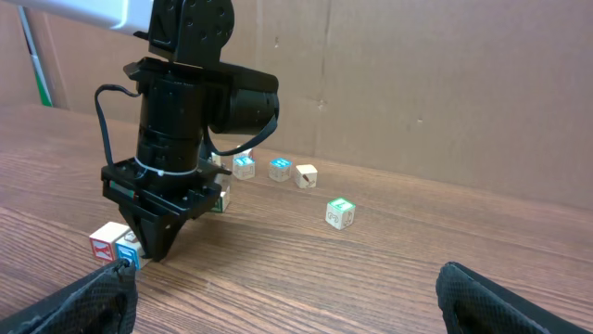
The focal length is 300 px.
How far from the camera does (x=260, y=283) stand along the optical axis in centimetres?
32.9

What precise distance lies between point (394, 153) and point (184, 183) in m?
0.435

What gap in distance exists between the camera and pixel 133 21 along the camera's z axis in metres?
0.212

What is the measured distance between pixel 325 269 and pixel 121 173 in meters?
0.241

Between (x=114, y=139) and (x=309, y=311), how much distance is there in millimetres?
596

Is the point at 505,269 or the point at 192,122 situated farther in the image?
the point at 505,269

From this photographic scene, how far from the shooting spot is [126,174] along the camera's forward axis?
28.3 centimetres

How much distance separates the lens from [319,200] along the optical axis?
1.618 feet

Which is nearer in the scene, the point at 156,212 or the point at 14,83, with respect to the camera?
the point at 156,212

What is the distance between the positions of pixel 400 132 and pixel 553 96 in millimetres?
239

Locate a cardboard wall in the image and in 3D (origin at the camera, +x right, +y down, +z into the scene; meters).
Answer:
(445,84), at (0.265, -0.142, 0.523)

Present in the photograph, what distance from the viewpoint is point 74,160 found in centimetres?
56.8

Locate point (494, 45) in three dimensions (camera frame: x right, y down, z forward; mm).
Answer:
(323, -193, 479)

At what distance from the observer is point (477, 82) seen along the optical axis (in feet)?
1.658

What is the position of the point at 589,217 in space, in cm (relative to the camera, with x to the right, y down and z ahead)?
(49.8, 8.7, 50.2)

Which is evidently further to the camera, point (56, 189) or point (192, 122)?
point (56, 189)

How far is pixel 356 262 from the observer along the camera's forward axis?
14.53 inches

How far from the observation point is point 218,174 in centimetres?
36.0
